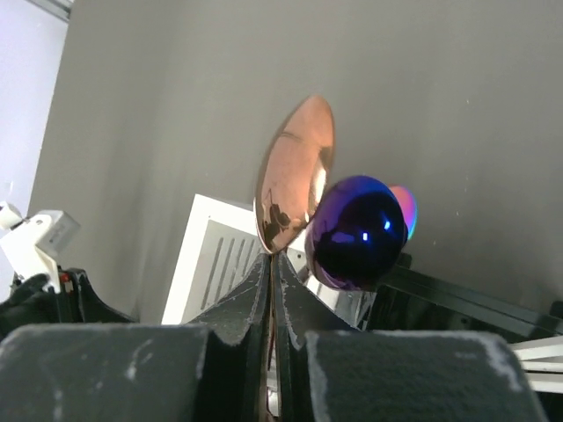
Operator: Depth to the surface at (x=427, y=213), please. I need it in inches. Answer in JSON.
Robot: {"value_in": 10.6}
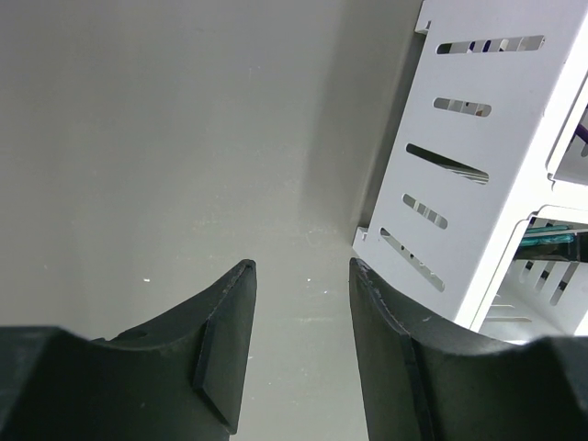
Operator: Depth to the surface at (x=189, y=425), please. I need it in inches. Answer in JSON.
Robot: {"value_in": 2.9}
